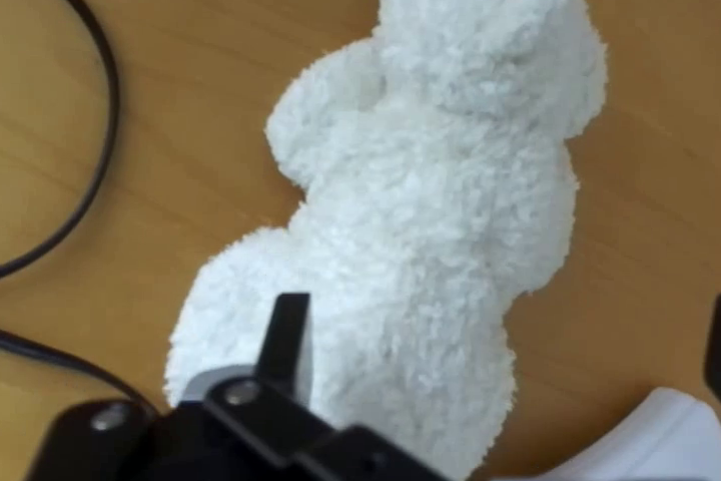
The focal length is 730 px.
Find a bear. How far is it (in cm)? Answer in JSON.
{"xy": [444, 175], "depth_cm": 19.7}
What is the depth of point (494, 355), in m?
0.196
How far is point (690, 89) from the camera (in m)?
0.304
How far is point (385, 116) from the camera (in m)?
0.213
